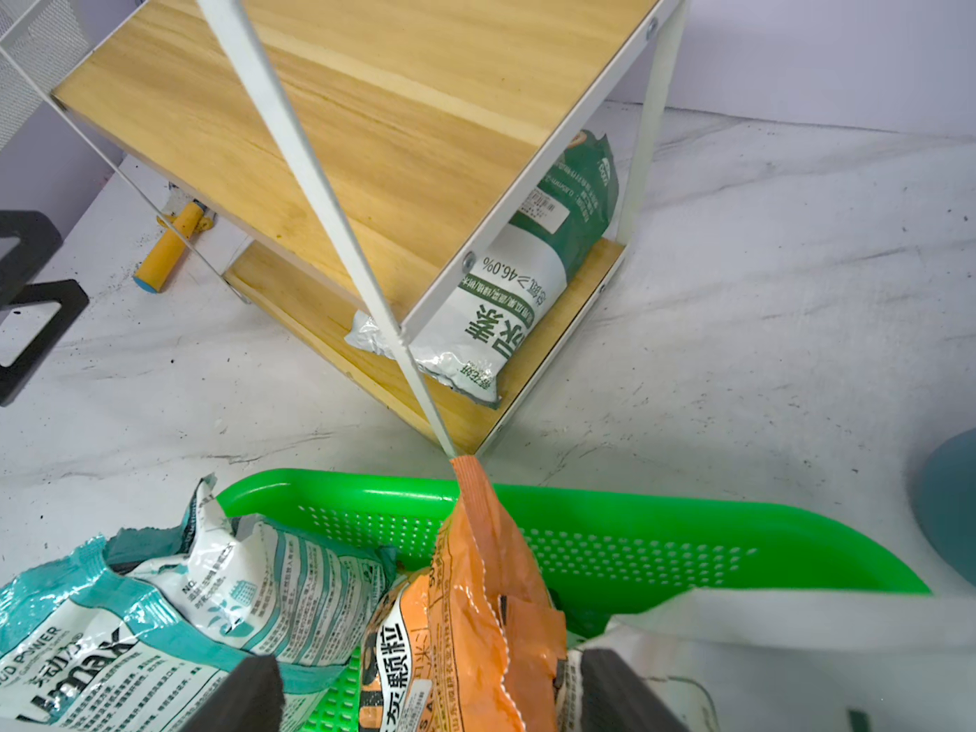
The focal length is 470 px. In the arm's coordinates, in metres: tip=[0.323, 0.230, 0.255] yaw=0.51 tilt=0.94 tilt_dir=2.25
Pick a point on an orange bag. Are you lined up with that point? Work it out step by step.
Orange bag: at (472, 653)
Spot straight below the gripper: (476, 669)
Gap right in the image ≈ -0.001 m
Gap up in the image ≈ 0.004 m
Image right, in the arm's axes = (cos(yaw), sin(yaw)) = (cos(0.51), sin(0.51)) = (0.873, 0.488)
Image up, in the arm's axes = (-sin(yaw), cos(yaw)) = (-0.488, 0.873)
Move = gap right · image right + gap up · image up = -0.001 · (0.873, 0.488) + 0.004 · (-0.488, 0.873) = (-0.003, 0.003) m
Goal = tip + move = (0.323, 0.230) + (-0.003, 0.003) = (0.320, 0.233) m
Length of the move = √((-0.003)² + 0.003²) = 0.004 m
Lined up (within 0.02 m)? 0.004 < 0.02, so yes
